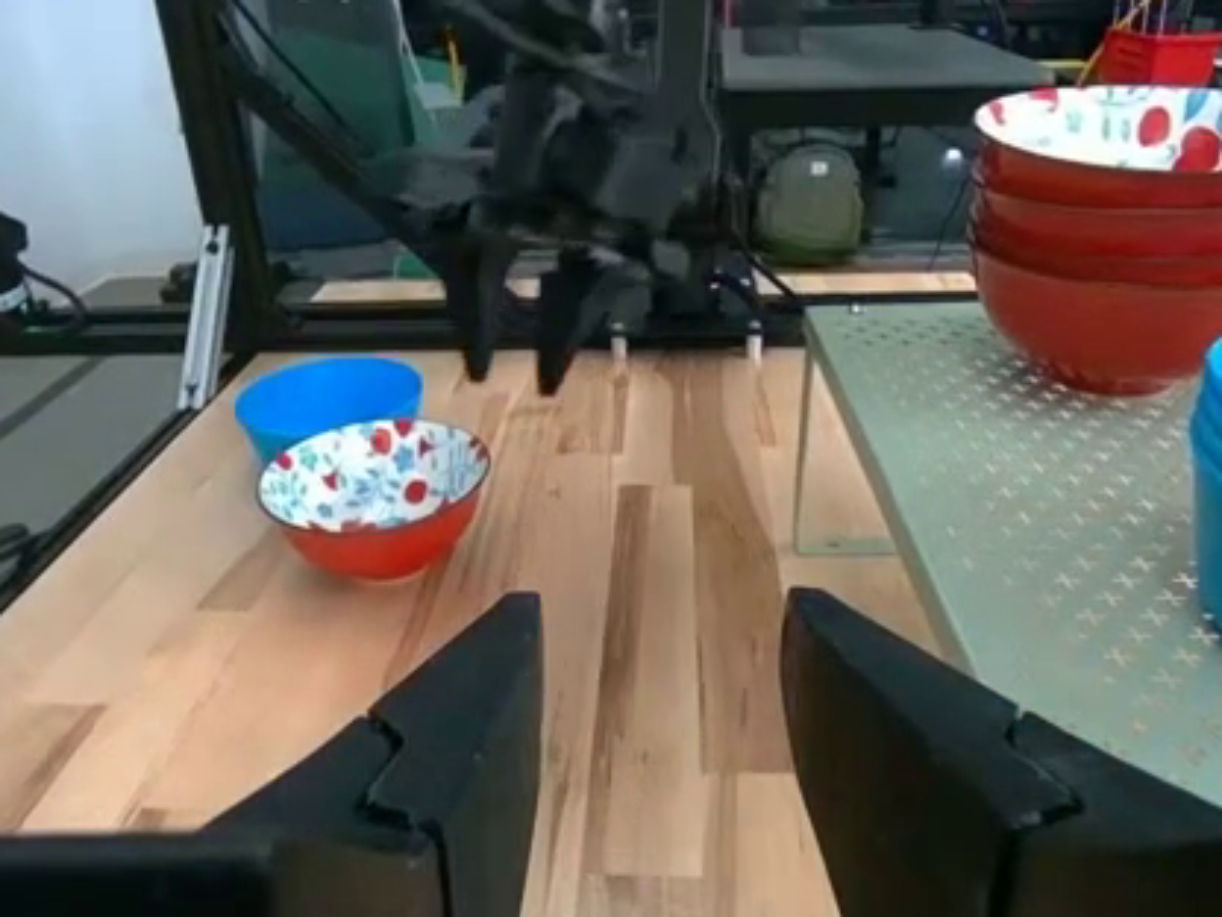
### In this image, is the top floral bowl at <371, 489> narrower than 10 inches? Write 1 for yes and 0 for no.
1

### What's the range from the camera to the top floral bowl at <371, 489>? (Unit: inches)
I'd say 21.6 inches.

